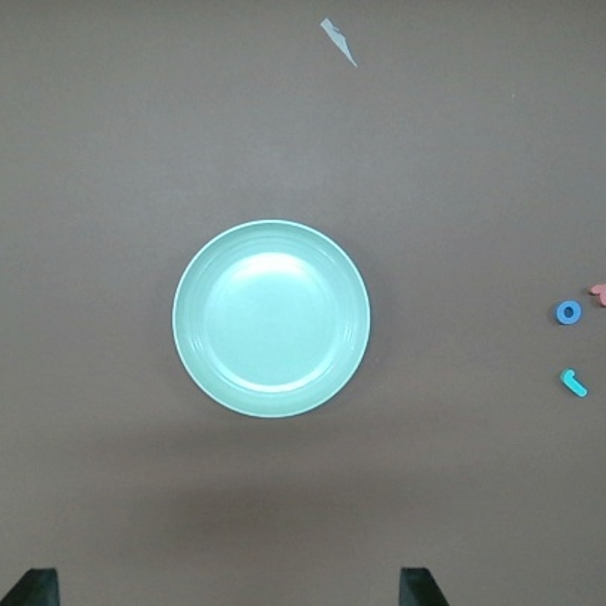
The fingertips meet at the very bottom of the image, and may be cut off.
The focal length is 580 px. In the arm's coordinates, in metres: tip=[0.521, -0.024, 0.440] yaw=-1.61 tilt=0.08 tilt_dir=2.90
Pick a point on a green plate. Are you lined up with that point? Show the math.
Green plate: pixel (274, 318)
Spot straight below the gripper: (264, 353)
Gap right in the image ≈ 0.011 m
Gap up in the image ≈ 0.035 m
Image right, in the arm's axes = (cos(yaw), sin(yaw)) = (cos(-1.61), sin(-1.61)) = (-0.039, -0.999)
Image up, in the arm's axes = (-sin(yaw), cos(yaw)) = (0.999, -0.039)
Move = gap right × image right + gap up × image up = 0.011 × (-0.039, -0.999) + 0.035 × (0.999, -0.039) = (0.035, -0.012) m
New position = tip + move = (0.521, -0.024) + (0.035, -0.012) = (0.556, -0.036) m
Distance to move = √(0.035² + (-0.012)²) = 0.037 m
Lined up (within 0.02 m)? 0.037 ≥ 0.02, so no
